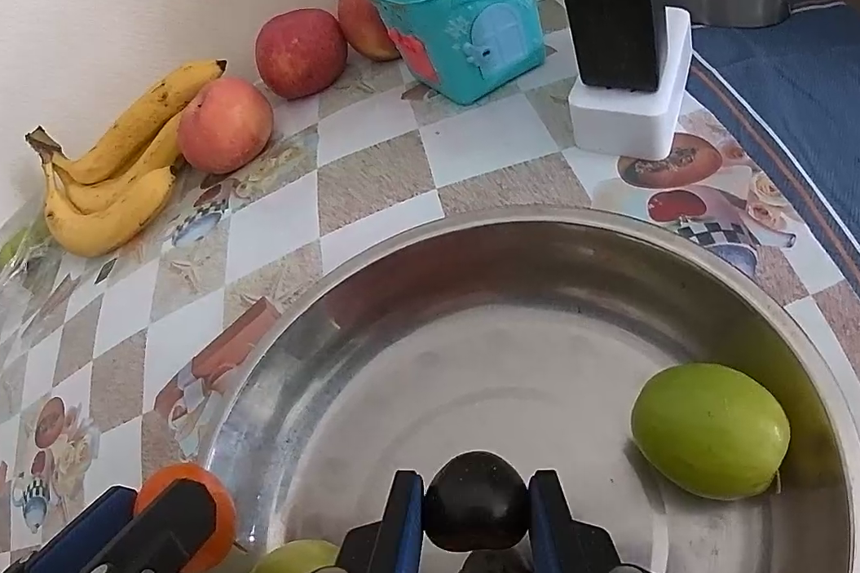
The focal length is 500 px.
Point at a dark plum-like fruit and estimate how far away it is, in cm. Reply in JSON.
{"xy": [477, 500], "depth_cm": 10.9}
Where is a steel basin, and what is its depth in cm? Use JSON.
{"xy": [758, 303], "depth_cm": 13.7}
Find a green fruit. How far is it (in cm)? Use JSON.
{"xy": [711, 431], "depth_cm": 12.6}
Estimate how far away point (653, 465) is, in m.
0.158
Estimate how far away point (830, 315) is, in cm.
15.6
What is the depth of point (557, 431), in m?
0.173
